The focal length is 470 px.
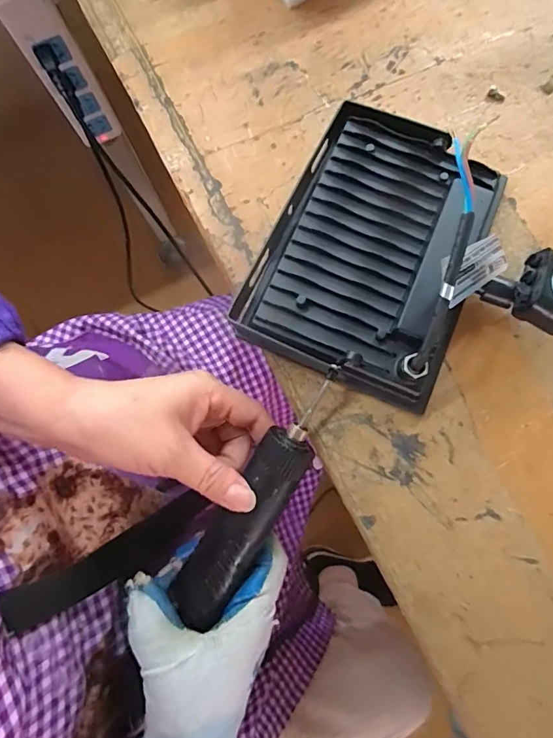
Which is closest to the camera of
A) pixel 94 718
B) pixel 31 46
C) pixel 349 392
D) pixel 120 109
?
pixel 349 392

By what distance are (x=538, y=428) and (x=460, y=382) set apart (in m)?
0.057

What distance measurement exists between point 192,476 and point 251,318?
99 mm

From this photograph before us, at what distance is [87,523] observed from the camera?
34.4 cm

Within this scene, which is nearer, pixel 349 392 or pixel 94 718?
pixel 349 392

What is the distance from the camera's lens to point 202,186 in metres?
0.332

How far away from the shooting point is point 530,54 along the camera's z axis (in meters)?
0.340

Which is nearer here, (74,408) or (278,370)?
(74,408)

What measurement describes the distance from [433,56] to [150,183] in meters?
0.790

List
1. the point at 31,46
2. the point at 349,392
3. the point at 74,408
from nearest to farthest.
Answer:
the point at 74,408, the point at 349,392, the point at 31,46

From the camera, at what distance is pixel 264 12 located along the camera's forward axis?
358 mm

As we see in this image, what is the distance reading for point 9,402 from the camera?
0.273 meters

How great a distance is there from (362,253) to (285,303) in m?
0.061

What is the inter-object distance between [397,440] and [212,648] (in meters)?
0.160

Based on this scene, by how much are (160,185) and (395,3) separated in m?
0.754

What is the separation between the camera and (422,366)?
0.269m

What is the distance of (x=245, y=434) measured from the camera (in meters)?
0.312

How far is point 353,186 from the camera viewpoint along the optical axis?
30.8cm

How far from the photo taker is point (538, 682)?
26.7cm

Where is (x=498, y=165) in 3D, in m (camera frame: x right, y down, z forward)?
(0.166, -0.153, 0.329)

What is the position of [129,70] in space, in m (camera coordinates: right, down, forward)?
(-0.109, -0.225, 0.347)

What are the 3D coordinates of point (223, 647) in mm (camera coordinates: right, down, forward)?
(-29, 158, 286)
